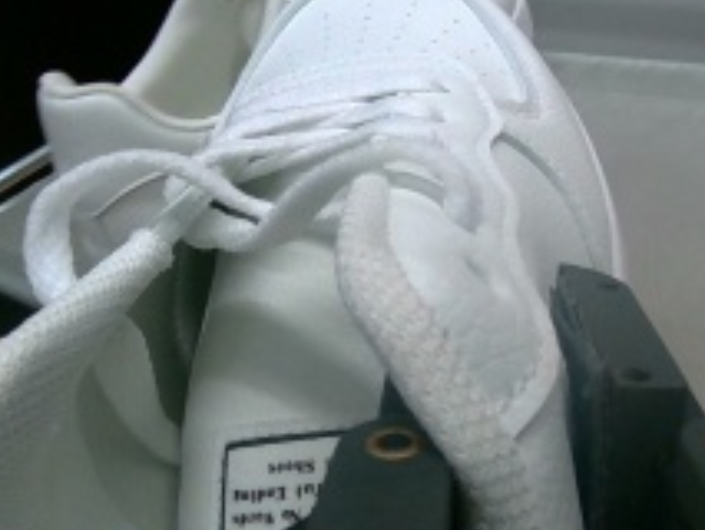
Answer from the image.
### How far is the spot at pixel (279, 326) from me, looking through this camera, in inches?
4.5in

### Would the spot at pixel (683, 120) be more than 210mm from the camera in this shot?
yes

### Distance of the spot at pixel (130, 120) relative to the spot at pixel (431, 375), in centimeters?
20.7cm

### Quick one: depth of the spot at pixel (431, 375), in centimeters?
7.5cm

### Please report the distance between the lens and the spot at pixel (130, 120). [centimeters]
25.6cm

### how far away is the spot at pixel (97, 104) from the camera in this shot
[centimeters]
25.6cm

